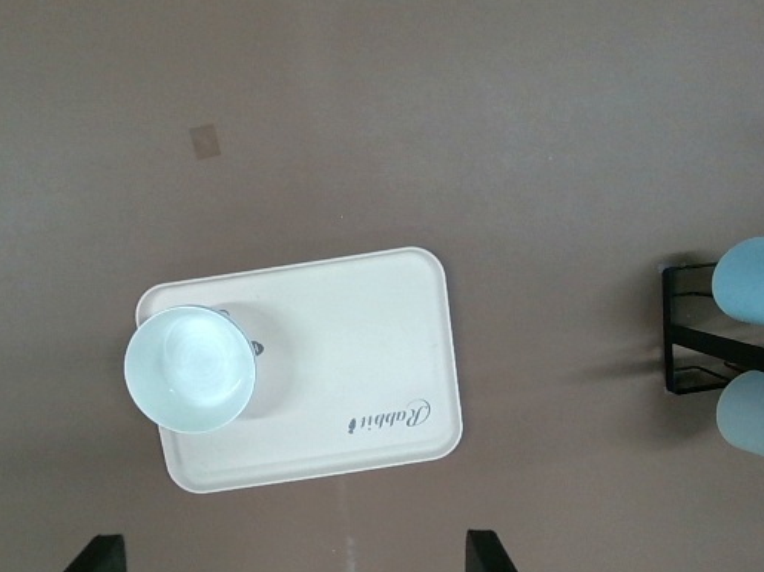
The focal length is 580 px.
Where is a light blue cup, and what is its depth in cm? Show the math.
Location: (761, 282)
Endpoints: (758, 237), (758, 325)
Size in pixels = 325 − 237 = 88 px
True size ≈ 7.4 cm
Depth = focal length × true size ÷ size in pixels = 580 × 7.4 ÷ 88 = 48.8 cm
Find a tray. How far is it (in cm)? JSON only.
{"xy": [361, 350], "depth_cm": 58.2}
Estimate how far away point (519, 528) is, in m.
0.619
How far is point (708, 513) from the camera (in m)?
0.620
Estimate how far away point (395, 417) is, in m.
0.594
